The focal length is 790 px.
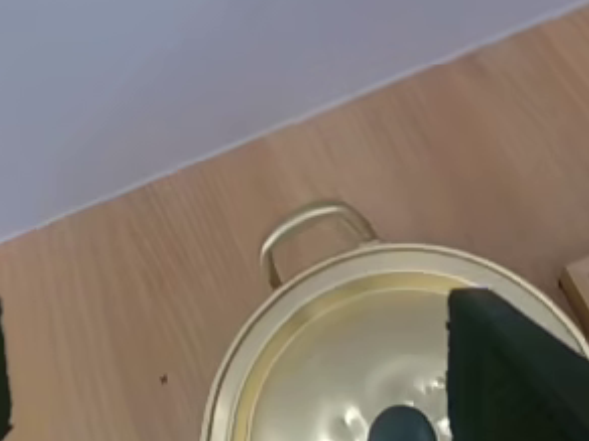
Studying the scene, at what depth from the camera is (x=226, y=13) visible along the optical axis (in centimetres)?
35.6

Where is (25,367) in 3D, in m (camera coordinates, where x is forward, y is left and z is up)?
(0.447, 0.148, -0.080)

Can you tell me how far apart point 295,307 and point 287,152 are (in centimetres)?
13.8

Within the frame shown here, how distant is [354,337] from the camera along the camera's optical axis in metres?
0.347

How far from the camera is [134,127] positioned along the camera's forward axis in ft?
1.366

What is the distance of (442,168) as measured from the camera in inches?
17.41

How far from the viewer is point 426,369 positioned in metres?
0.333

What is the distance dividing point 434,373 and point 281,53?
6.98 inches

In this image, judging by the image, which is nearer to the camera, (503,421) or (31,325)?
(503,421)

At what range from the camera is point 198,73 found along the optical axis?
391 millimetres

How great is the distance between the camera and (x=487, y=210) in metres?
0.428

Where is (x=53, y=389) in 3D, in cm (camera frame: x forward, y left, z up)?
(43.9, 13.0, -9.0)

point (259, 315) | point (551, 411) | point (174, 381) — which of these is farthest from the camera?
point (174, 381)

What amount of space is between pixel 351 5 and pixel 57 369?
0.831 ft

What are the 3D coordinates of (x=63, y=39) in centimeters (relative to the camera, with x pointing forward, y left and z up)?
(33.3, 10.0, 7.8)

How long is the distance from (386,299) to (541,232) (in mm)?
116

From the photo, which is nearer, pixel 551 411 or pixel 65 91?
pixel 551 411

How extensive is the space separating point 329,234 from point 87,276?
142 mm

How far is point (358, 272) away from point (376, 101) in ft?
0.488

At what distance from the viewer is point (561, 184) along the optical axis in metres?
0.425

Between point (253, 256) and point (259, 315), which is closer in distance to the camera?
point (259, 315)

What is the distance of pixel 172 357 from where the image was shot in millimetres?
433

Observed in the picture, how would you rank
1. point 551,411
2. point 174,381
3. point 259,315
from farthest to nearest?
point 174,381
point 259,315
point 551,411
